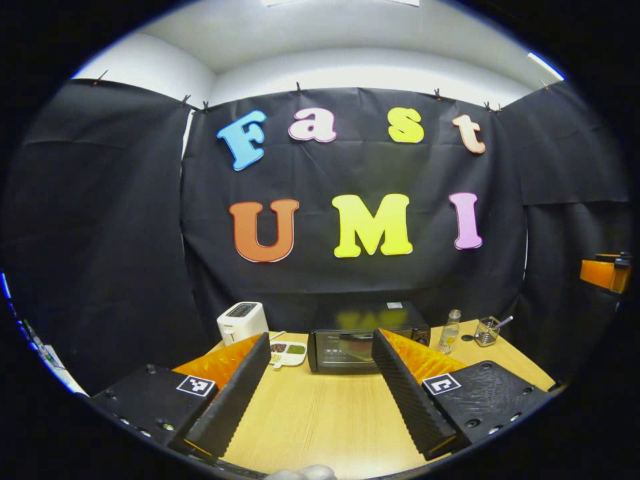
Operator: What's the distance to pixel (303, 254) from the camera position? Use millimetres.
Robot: About 841 mm.
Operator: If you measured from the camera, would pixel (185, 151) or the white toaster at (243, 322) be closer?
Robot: The white toaster at (243, 322).
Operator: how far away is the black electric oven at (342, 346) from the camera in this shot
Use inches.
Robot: About 18.8 in.
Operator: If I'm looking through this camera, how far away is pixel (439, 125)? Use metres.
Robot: About 0.770 m.
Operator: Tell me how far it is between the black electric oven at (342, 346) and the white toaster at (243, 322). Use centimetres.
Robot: About 31.4 cm.
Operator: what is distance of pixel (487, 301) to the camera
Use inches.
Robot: About 29.4 in.
